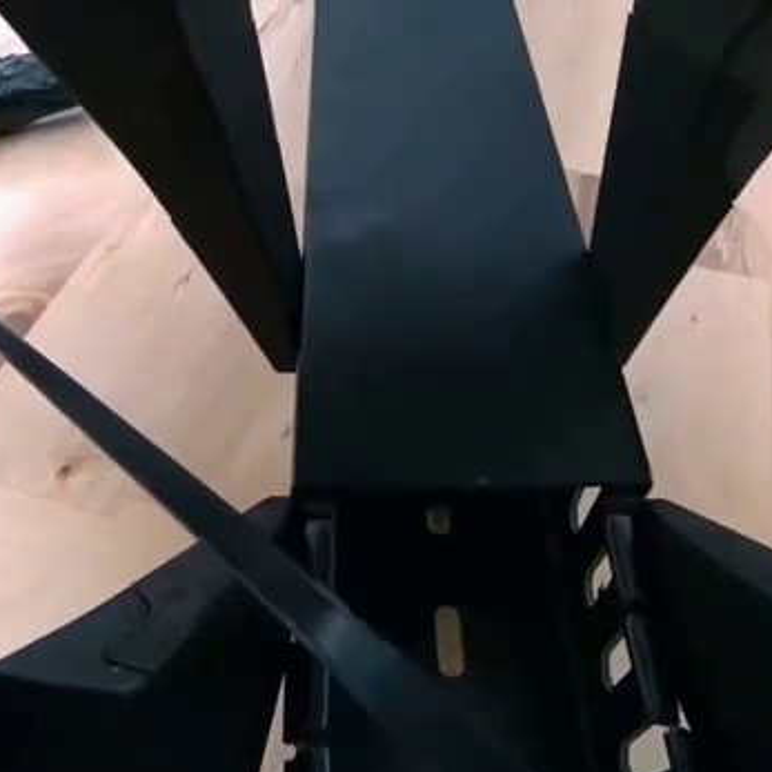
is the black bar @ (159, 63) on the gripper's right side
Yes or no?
no

